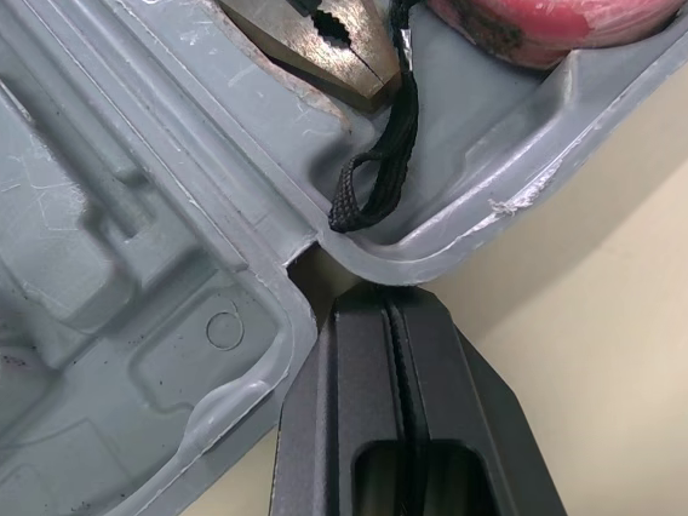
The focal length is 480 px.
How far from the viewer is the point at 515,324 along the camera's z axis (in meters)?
0.10

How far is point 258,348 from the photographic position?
98 mm

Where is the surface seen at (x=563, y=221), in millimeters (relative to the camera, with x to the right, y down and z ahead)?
(48, -8, 104)

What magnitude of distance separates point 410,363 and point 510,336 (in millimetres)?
40

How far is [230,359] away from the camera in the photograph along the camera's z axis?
3.85 inches

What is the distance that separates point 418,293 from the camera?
8.8cm

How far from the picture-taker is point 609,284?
101 mm

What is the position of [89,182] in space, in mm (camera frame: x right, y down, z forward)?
(-55, -16, 102)

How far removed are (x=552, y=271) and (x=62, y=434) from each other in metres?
0.11

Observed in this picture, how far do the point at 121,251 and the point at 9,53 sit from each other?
5.7 centimetres

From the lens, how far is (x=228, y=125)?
0.09 metres

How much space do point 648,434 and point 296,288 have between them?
0.246ft

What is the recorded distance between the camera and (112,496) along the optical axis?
0.10 metres

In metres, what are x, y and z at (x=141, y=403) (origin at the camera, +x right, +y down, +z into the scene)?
(-0.041, 0.030, 0.096)

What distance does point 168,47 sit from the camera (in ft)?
0.32

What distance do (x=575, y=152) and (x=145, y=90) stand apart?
8.4 cm

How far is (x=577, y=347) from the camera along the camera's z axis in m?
0.10
